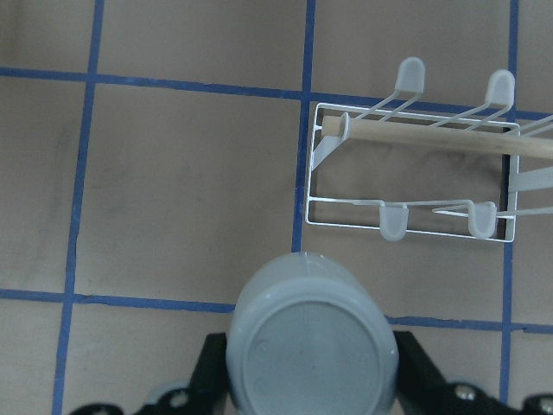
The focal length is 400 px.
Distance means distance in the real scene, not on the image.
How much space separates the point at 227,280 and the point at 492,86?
30.4 centimetres

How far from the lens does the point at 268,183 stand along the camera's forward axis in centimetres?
44.0

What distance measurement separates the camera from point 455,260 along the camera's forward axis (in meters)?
0.44

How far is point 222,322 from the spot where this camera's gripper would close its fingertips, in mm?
288

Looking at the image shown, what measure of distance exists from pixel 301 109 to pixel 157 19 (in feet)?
0.62

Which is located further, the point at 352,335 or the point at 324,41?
the point at 324,41

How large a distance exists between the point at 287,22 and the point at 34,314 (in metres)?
0.42

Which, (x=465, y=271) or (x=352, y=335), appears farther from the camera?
(x=465, y=271)

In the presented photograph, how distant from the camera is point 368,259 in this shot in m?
0.44

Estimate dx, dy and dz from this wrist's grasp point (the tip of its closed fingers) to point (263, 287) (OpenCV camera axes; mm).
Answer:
(-17, -29, -15)

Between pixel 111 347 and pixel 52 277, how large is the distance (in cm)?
9.7

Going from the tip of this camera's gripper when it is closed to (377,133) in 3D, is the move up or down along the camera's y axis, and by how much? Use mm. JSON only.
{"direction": "up", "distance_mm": 107}

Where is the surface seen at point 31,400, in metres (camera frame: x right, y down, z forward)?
(-0.260, 0.203, 0.420)

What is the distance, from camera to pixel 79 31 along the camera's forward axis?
0.44 m

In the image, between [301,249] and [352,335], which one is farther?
[301,249]

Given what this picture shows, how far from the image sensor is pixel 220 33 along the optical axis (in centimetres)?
44.7

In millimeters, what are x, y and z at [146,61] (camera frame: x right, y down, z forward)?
(-145, -160, 442)

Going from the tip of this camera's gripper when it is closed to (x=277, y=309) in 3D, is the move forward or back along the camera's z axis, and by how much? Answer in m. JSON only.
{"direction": "back", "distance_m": 0.024}

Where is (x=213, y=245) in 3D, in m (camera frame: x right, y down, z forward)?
(-0.070, 0.042, 0.435)

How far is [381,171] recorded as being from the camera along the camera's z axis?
1.459 ft

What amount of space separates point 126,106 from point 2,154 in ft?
0.47

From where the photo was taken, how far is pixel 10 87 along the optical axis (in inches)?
17.14

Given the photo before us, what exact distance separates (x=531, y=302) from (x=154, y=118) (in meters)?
0.46

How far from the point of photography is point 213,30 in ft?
1.47

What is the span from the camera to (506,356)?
44.0 cm
